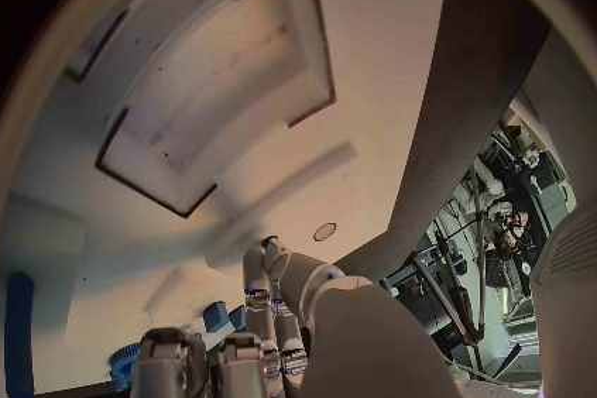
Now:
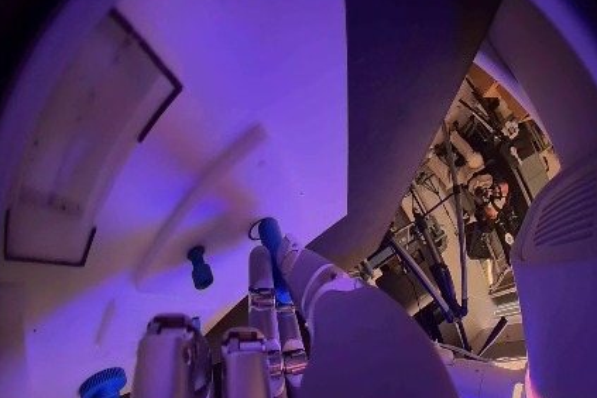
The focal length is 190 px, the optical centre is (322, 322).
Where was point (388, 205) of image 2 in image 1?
[419, 227]
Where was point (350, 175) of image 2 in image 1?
[398, 197]
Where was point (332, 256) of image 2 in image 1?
[360, 269]
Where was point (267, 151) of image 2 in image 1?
[349, 167]
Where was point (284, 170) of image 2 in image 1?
[355, 185]
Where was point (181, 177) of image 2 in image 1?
[283, 169]
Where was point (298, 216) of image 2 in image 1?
[351, 227]
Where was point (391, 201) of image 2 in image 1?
[422, 223]
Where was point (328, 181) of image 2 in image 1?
[381, 200]
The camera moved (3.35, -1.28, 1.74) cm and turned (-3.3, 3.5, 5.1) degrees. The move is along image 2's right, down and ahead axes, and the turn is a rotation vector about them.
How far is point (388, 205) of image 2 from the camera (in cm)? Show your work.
In image 1: (419, 227)
Lens distortion: too large to triangulate
Depth by eye ≈ 29.2 cm
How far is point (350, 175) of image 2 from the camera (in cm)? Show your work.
In image 1: (398, 197)
Lens distortion: too large to triangulate
Depth by eye ≈ 15.9 cm
